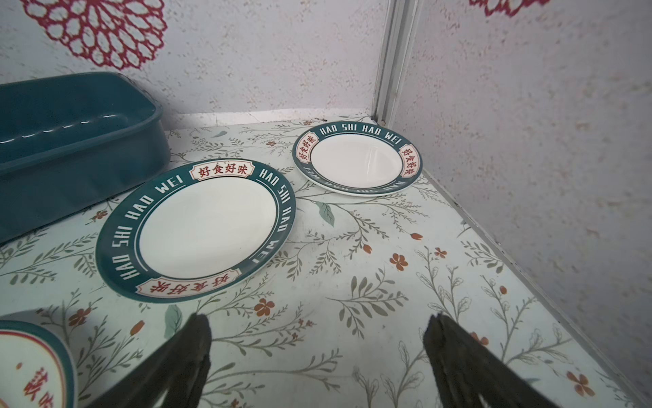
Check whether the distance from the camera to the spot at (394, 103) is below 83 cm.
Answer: yes
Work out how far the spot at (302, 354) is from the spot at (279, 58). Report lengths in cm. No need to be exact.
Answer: 43 cm
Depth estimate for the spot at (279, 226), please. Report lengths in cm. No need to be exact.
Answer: 23 cm
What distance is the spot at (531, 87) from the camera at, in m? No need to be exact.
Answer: 0.24 m
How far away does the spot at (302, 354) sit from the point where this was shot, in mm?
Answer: 162 mm
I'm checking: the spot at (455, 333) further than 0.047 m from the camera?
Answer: yes
